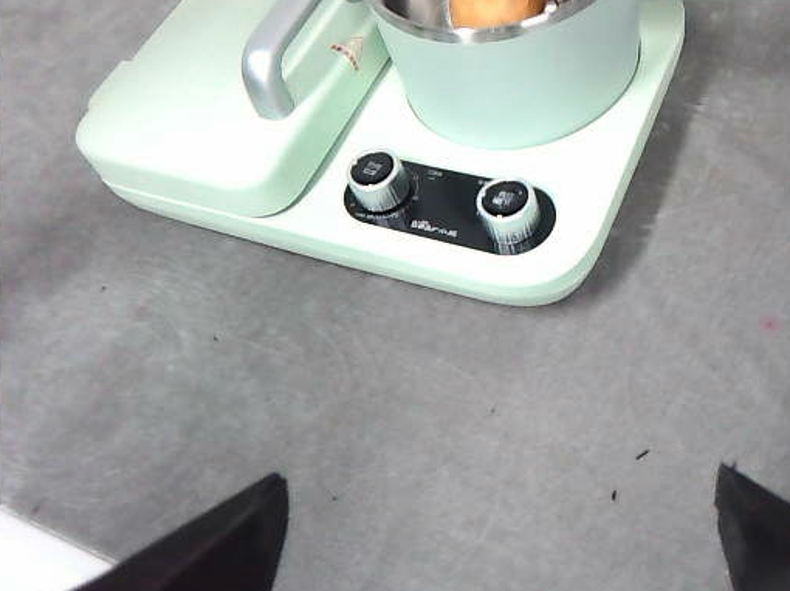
From the camera's view, does putting your hand on the left side of the lid and pushing move the lid toward the knob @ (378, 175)? Yes.
If this photo were mirrored top-to-bottom, would the lid appear on the left or right of the knob? Left.
